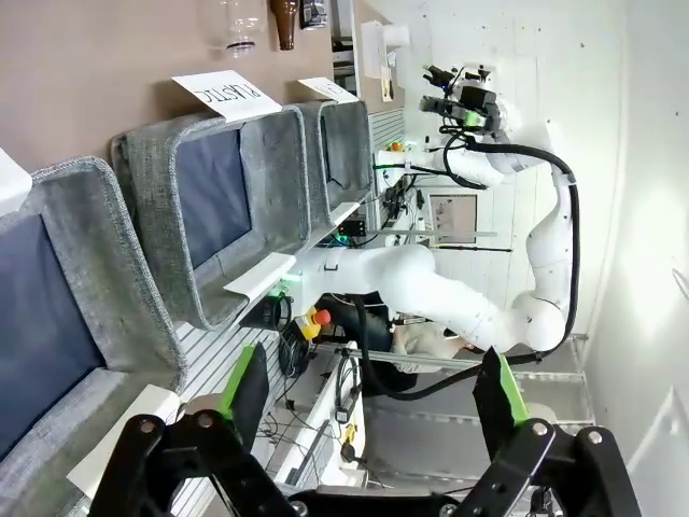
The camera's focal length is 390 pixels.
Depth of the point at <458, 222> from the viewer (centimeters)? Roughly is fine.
278 centimeters
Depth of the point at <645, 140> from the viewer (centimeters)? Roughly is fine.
224 centimeters
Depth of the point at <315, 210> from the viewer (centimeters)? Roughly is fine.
68 centimeters
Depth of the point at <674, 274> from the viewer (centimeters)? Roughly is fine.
183 centimeters
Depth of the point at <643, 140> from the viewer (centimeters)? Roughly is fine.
228 centimeters
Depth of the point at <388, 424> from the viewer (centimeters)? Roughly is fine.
310 centimeters
